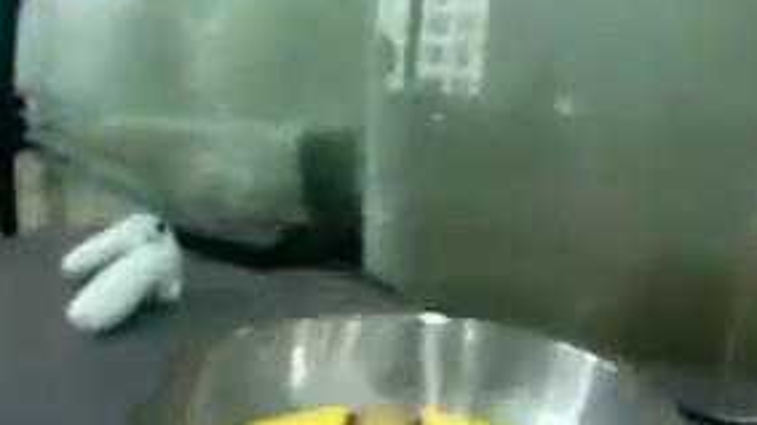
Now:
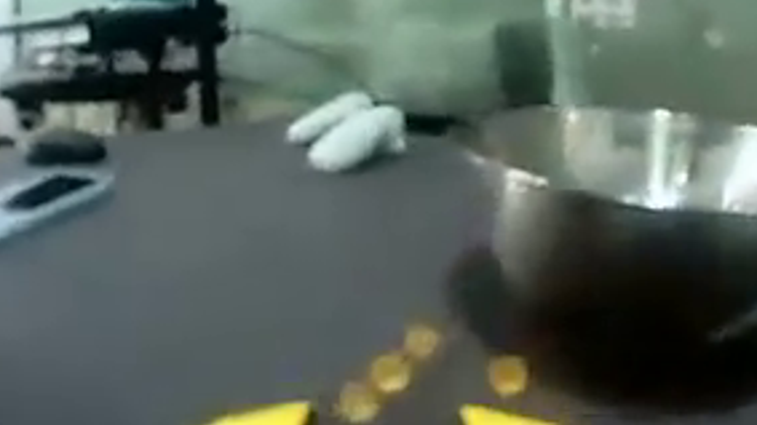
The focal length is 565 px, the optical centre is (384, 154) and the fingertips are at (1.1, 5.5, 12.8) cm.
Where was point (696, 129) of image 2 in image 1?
[482, 339]
